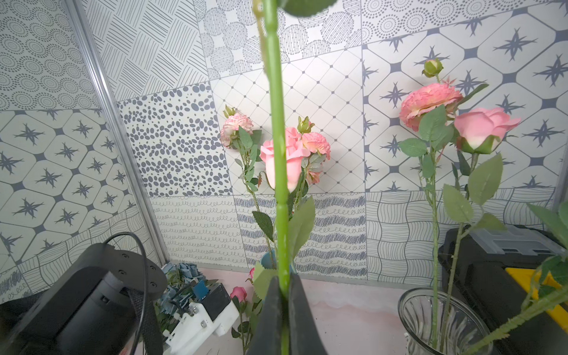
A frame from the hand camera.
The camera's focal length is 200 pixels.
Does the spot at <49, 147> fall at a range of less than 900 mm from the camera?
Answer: yes
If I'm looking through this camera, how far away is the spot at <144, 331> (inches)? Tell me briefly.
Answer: The estimated depth of the spot at <144, 331> from the camera is 6 in.
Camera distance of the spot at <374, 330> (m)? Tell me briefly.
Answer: The distance from the camera to the spot at <374, 330> is 0.47 m.
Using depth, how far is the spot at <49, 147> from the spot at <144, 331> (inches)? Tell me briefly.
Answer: Going straight from the spot at <49, 147> to the spot at <144, 331> covers 27 in.
